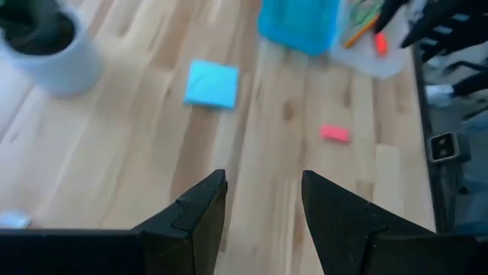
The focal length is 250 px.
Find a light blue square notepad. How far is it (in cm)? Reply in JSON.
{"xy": [212, 77], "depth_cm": 40.3}
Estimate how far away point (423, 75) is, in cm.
50.4
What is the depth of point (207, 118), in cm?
38.5
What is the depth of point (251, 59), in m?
0.440
